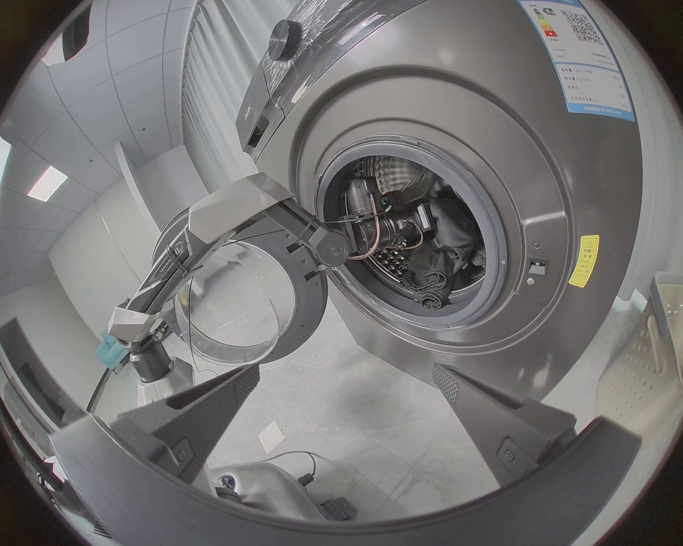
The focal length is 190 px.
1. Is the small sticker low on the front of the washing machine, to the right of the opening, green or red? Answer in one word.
Yellow
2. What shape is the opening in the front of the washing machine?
The opening is round.
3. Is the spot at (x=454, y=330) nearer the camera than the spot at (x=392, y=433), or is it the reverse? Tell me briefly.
The spot at (x=454, y=330) is closer.
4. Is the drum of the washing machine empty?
No, there are dark clothes and part of a robot arm inside it.
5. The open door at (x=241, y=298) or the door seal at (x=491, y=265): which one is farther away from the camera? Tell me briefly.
The open door lies farther out.
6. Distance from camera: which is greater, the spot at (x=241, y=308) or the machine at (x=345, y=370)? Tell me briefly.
The machine at (x=345, y=370) is the farther one.
